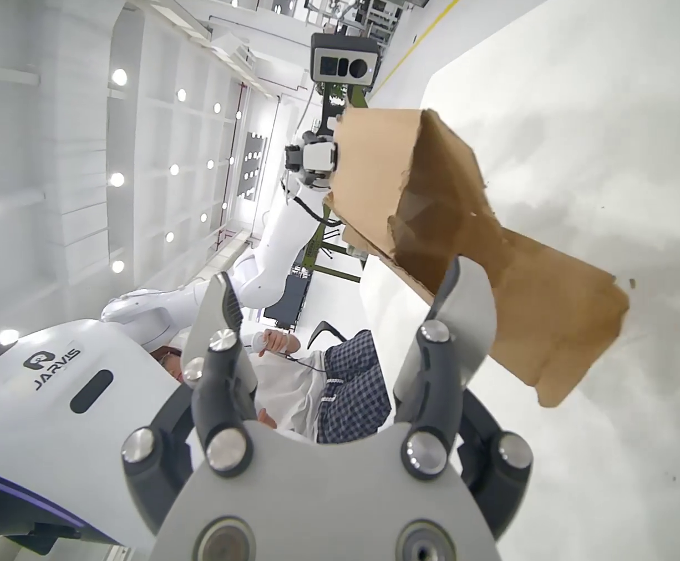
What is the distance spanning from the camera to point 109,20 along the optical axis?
2.35m

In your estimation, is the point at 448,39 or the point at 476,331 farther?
the point at 448,39

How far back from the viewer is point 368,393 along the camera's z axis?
0.74 meters

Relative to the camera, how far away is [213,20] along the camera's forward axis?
297.9cm

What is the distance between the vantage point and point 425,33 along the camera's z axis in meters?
2.02

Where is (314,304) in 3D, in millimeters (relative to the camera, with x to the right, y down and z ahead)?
(-341, 296, 3895)

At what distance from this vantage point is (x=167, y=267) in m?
4.53

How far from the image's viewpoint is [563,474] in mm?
172

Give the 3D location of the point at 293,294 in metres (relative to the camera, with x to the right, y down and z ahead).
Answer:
(-0.657, 0.164, 3.960)

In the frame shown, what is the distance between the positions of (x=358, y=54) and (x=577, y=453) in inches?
14.21

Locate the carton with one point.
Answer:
(435,208)

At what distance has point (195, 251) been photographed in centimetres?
494.9

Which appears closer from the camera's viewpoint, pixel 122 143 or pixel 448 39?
pixel 448 39

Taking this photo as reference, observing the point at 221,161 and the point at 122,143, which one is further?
the point at 221,161

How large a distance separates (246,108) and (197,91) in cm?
100.6

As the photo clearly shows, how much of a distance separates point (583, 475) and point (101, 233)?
4689 mm

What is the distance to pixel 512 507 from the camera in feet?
0.20

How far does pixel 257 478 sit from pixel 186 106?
5.03 meters
